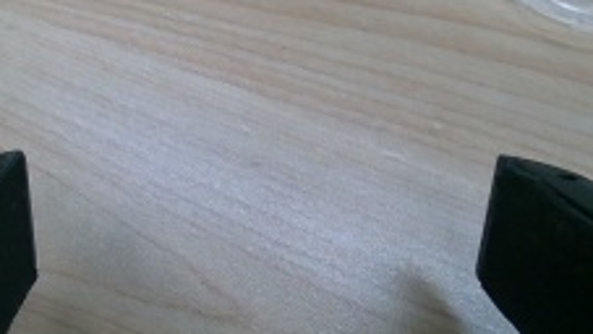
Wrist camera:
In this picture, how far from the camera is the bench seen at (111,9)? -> Around 14.1 centimetres.
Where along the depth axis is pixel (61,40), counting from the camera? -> I'd estimate 13.4 centimetres.
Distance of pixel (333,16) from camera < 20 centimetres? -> yep
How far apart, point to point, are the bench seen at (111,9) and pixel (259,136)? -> Estimated: 5.4 centimetres.
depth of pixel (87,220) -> Around 11.3 centimetres.
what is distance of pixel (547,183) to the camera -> Somewhere near 8.7 centimetres.
